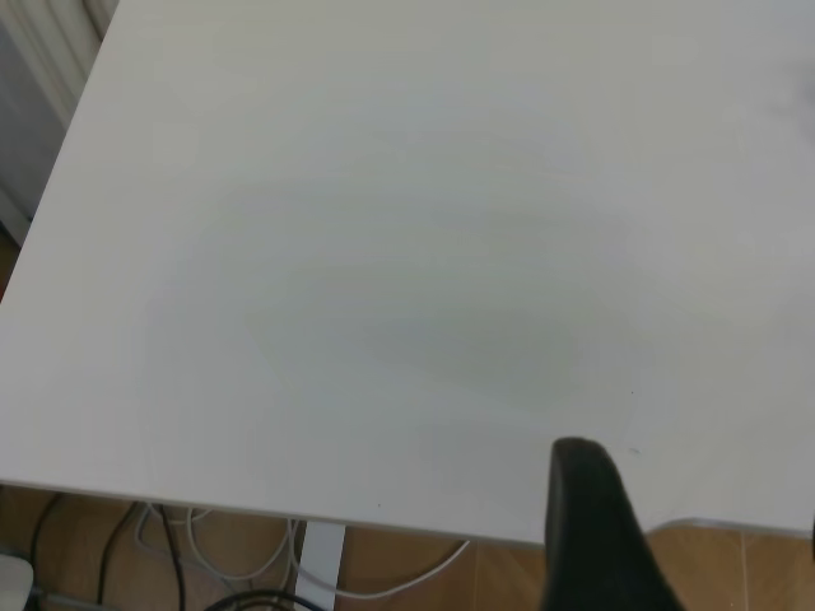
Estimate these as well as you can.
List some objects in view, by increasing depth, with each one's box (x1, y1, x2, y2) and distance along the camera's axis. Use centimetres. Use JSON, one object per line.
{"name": "white plastic object", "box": [0, 555, 33, 611], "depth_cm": 121.5}
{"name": "black cable", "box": [29, 493, 64, 610], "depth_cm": 129.6}

